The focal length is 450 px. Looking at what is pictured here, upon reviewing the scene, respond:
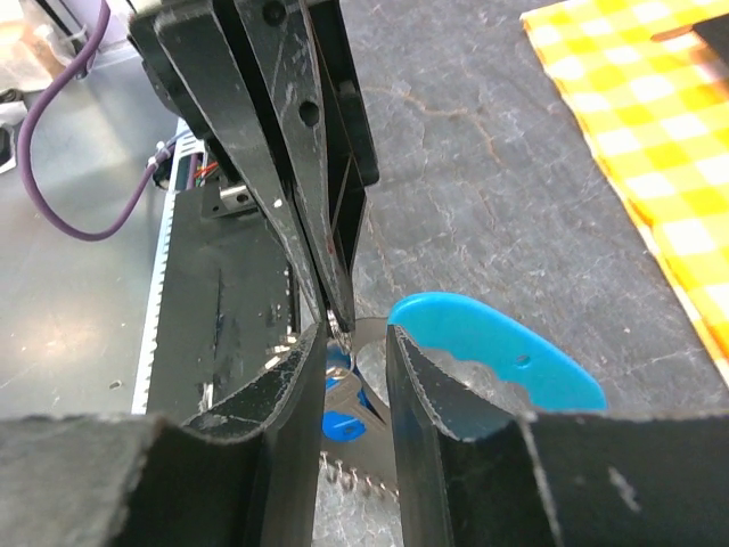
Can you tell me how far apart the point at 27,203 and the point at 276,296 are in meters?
0.35

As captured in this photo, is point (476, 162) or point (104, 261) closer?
point (476, 162)

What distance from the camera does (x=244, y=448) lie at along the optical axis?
0.05 m

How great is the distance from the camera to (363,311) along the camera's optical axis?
0.33 metres

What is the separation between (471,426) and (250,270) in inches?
12.76

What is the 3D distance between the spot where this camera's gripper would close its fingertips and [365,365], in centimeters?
16.7

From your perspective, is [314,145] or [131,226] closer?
[314,145]

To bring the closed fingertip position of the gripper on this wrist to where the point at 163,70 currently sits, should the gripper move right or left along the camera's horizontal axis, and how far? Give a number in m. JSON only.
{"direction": "left", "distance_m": 0.070}

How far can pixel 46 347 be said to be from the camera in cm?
38.3

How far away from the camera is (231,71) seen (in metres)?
0.15

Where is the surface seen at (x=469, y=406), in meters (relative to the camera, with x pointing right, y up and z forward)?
(0.020, -0.025, 0.084)

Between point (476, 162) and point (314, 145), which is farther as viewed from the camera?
point (476, 162)

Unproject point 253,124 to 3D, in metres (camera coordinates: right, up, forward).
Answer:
(-0.038, 0.053, 0.157)

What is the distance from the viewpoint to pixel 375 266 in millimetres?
351

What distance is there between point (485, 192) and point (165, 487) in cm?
35.8

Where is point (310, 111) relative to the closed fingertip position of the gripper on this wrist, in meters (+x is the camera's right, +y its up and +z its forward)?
(-0.017, 0.079, 0.009)

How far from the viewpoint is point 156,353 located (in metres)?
0.35

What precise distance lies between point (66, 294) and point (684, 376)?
0.49 metres

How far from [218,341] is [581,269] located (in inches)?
10.74

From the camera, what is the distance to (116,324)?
379 mm

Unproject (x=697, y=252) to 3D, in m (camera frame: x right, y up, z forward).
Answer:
(0.220, 0.015, 0.290)

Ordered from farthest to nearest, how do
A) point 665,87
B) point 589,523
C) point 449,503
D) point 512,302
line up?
point 665,87
point 512,302
point 449,503
point 589,523

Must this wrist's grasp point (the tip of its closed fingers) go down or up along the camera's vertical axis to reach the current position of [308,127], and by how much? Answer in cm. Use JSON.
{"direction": "up", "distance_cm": 7.3}

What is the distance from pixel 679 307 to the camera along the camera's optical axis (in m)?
0.28

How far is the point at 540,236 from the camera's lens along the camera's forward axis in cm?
33.1

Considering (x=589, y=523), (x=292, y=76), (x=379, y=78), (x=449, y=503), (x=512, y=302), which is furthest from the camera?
(x=379, y=78)

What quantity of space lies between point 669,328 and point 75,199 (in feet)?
1.83
